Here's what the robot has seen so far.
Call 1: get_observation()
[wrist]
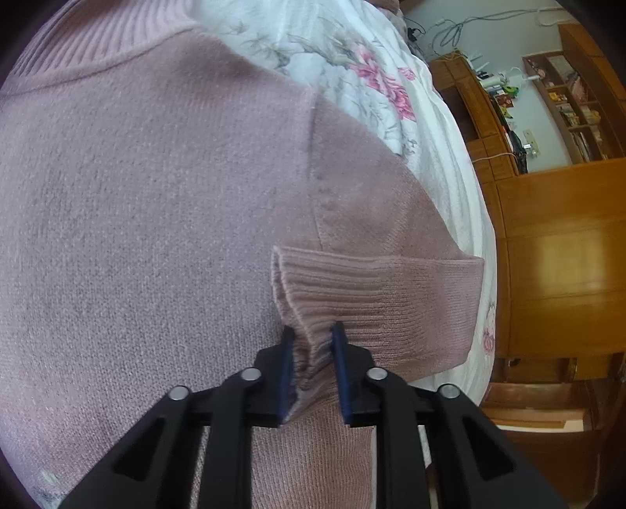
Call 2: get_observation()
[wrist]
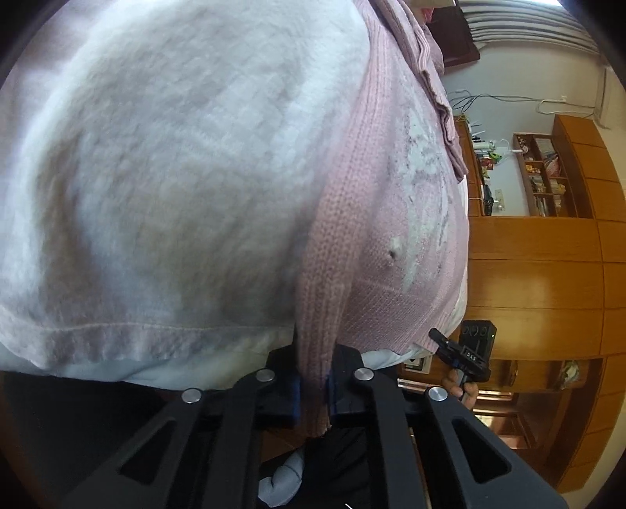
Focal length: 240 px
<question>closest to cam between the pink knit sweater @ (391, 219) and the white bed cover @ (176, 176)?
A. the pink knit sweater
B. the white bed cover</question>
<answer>B</answer>
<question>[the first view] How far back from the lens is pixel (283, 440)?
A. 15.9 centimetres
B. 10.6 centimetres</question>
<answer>B</answer>
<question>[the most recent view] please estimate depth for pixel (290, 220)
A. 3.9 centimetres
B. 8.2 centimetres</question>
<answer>B</answer>
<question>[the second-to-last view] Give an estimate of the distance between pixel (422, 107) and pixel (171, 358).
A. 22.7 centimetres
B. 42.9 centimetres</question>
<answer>B</answer>
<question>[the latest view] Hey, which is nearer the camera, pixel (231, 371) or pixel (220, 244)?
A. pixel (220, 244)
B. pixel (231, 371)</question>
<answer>A</answer>
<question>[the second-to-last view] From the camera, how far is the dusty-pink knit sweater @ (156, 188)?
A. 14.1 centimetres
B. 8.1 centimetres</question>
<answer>B</answer>
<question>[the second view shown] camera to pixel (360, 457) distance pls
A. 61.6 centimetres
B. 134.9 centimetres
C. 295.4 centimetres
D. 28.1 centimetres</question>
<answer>D</answer>
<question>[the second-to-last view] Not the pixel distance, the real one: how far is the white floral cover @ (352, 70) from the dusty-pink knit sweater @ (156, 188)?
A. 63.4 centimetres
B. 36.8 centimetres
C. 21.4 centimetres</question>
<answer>C</answer>
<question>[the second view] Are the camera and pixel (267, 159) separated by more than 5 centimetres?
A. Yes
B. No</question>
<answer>A</answer>
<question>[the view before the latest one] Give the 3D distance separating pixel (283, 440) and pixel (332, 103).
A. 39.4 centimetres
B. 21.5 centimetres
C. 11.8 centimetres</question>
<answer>B</answer>
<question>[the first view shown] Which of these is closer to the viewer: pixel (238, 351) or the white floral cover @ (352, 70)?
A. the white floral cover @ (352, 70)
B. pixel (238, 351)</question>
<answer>B</answer>
